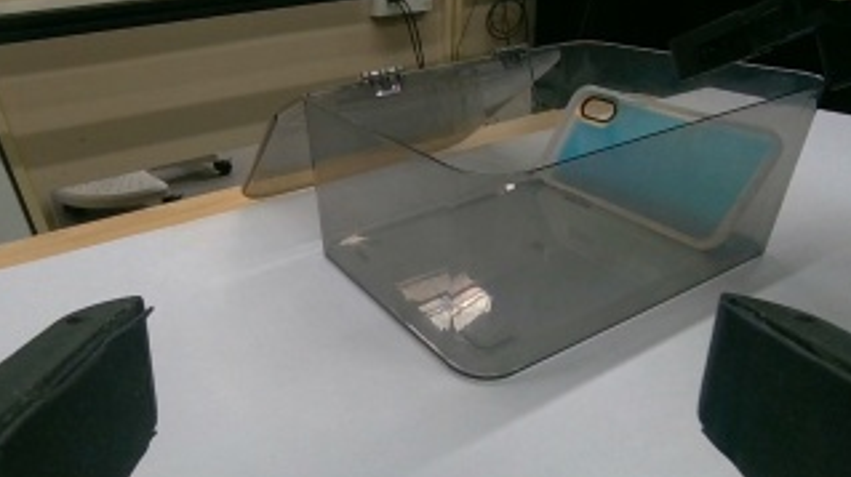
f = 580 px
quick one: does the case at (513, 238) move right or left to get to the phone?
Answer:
right
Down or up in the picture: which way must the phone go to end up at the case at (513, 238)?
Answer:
down
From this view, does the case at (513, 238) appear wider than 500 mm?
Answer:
no
